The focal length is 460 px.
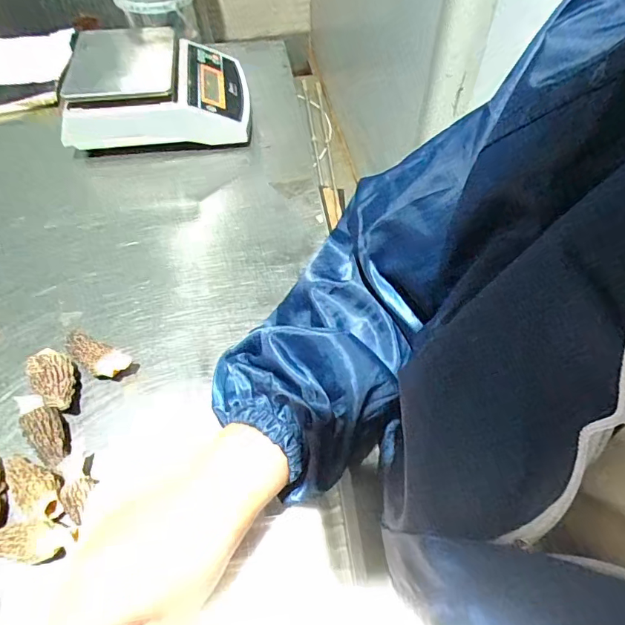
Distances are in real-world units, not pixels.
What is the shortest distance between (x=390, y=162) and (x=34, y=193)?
5.186ft

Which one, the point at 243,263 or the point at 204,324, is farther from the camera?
the point at 243,263

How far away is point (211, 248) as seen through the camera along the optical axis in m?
0.551

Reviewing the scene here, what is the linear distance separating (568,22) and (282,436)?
0.257 meters

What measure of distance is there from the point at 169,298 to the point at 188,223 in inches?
4.70

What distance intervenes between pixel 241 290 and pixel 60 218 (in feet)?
0.855

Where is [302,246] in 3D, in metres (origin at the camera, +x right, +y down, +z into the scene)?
(-0.012, -0.080, 0.563)

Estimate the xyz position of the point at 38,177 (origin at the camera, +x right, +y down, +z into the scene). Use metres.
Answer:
(-0.376, -0.186, 0.635)

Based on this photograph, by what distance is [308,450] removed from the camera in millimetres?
298

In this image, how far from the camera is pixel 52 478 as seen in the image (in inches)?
14.61

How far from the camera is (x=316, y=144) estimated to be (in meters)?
1.654

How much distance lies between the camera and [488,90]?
897mm

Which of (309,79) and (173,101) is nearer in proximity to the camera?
(173,101)

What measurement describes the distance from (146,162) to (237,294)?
10.69 inches

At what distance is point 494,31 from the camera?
822 millimetres

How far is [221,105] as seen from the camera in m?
0.645

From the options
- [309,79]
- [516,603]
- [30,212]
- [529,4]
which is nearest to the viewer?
[516,603]

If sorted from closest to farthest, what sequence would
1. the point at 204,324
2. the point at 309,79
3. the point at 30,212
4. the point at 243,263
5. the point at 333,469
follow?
the point at 333,469
the point at 204,324
the point at 243,263
the point at 30,212
the point at 309,79

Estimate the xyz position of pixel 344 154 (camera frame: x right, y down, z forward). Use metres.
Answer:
(0.121, -0.593, 1.739)

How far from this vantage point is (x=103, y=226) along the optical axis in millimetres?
572

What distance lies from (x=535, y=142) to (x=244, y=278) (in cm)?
38.0

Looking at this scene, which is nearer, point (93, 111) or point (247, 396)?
point (247, 396)

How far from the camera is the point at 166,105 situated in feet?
1.947
